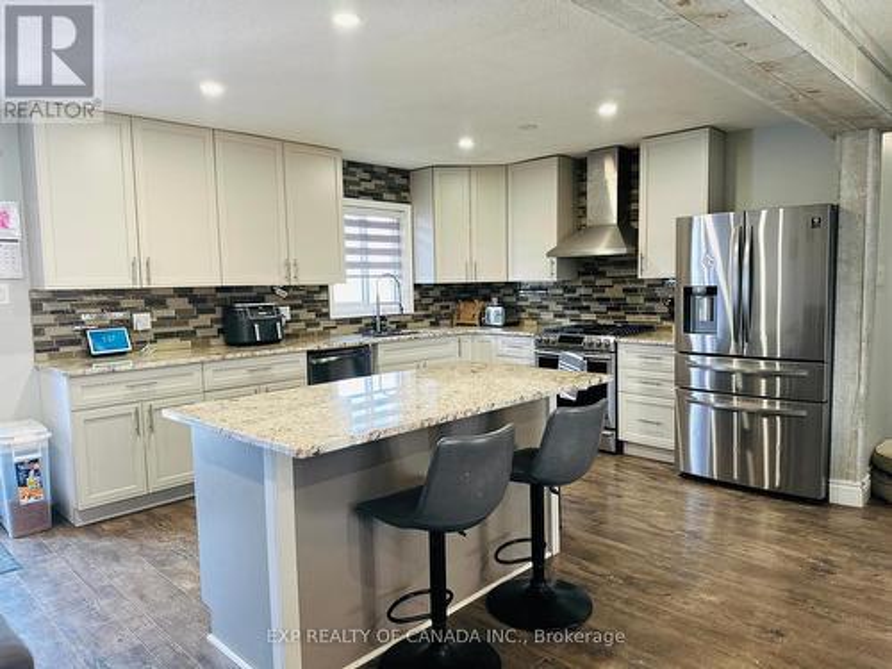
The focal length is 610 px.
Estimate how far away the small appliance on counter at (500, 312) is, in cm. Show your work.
Endpoints: (482, 312), (518, 312)
Real size ≈ 34.5 cm
Size in the image = 518 - 482 = 36 px
Distance from the camera = focal length * real size / size in the image = 610 * 34.5 / 36 = 584.6 cm
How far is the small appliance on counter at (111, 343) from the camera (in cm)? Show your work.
Endpoints: (87, 343), (130, 339)
Real size ≈ 27.6 cm
Size in the image = sqrt((130 - 87)^2 + (343 - 339)^2) = 43 px
Distance from the camera = focal length * real size / size in the image = 610 * 27.6 / 43 = 391.5 cm
